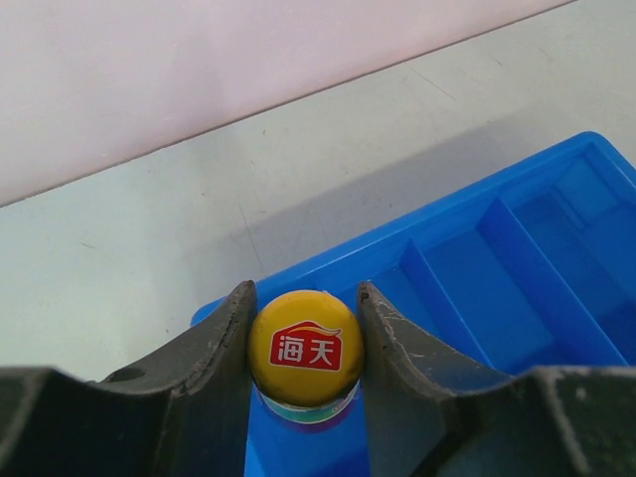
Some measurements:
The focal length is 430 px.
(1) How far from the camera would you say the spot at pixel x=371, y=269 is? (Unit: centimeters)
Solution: 35.7cm
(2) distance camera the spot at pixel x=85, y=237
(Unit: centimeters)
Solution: 40.5cm
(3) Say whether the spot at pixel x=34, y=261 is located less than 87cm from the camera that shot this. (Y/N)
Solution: Y
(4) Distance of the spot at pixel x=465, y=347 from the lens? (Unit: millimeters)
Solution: 314mm
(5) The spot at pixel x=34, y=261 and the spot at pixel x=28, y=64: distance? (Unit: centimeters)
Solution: 17.8cm
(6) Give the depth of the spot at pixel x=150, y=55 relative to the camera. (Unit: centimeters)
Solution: 35.9cm
